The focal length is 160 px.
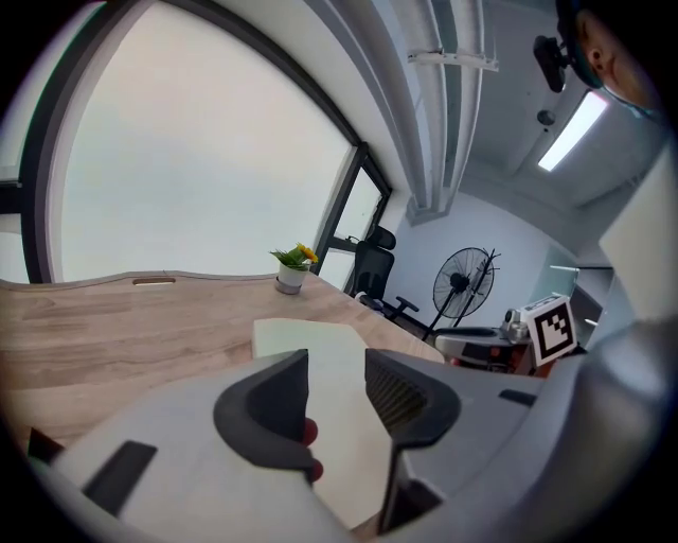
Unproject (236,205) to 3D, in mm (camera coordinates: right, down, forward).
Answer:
(-527, -340, 719)

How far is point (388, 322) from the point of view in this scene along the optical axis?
65.7 centimetres

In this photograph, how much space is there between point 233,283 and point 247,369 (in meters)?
0.506

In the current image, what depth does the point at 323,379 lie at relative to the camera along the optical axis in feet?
0.723

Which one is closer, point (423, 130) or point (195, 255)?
point (195, 255)

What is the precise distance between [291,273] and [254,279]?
6.24 inches

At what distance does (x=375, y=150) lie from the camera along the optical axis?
119.1 centimetres

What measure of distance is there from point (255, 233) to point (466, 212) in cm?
322.6

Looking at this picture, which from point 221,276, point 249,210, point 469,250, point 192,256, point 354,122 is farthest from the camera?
point 469,250

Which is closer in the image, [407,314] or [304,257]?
[304,257]

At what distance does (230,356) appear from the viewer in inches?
9.38

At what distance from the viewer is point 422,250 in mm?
2697

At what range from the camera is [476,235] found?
7.329ft

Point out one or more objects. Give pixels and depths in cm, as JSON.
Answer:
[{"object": "board", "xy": [319, 345], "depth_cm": 29.6}]

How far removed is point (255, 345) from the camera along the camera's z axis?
232 mm

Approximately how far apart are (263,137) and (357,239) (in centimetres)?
146.1

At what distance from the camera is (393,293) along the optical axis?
2.955m

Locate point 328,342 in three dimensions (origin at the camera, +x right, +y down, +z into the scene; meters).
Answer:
(-0.019, 0.149, 0.316)
